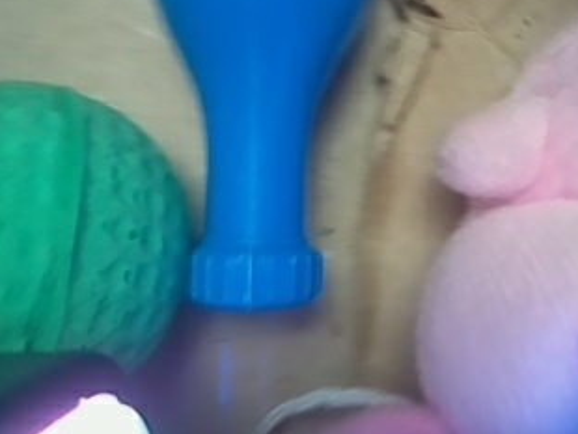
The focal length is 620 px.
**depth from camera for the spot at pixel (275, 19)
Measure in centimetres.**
Roughly 8.5 centimetres

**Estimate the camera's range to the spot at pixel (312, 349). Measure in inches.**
Roughly 4.0 inches

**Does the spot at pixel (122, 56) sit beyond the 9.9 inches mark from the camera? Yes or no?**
No

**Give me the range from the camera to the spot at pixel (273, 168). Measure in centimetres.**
Roughly 8.8 centimetres

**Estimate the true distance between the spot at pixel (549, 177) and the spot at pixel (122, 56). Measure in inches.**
Roughly 2.9 inches

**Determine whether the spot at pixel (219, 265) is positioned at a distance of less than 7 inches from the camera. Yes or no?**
Yes

